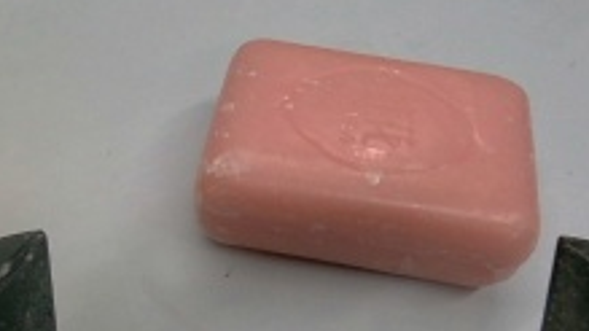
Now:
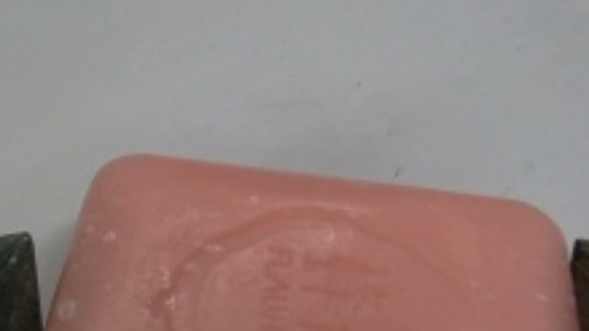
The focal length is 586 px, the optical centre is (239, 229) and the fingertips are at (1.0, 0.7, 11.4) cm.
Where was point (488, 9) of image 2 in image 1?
out of view
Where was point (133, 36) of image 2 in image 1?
out of view
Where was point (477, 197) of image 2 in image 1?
[474, 76]
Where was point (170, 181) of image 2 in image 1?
[281, 52]
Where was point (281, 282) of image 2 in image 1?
[353, 101]
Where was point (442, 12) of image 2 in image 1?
out of view
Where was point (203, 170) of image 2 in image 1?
[301, 49]
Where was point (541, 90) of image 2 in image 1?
[529, 43]
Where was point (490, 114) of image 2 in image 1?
[491, 56]
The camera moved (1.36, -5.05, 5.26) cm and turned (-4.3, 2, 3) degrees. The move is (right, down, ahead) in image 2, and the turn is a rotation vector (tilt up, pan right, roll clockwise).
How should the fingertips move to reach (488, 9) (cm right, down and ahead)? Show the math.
In image 1: out of view, so can't triangulate
Depth ≈ 15.4 cm
Right of the camera = (x − centre x) × depth ÷ focal length = (488 − 239) × 15.4 ÷ 586 = 6.5 cm
Down from the camera = (y − centre y) × depth ÷ focal length = (9 − 229) × 15.4 ÷ 586 = -5.8 cm
Offset = (right, down, depth) − fingertips = (6.5, -5.8, 15.4) − (1.0, 0.7, 11.4) = (5.5, -6.5, 4.0) cm
Between the fingers? no
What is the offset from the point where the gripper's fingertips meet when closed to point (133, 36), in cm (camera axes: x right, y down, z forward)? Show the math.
In image 1: out of view, so can't triangulate
Depth ≈ 14.4 cm
Right of the camera = (x − centre x) × depth ÷ focal length = (133 − 239) × 14.4 ÷ 586 = -2.6 cm
Down from the camera = (y − centre y) × depth ÷ focal length = (36 − 229) × 14.4 ÷ 586 = -4.7 cm
Offset = (right, down, depth) − fingertips = (-2.6, -4.7, 14.4) − (1.0, 0.7, 11.4) = (-3.6, -5.4, 3.0) cm
Between the fingers? no
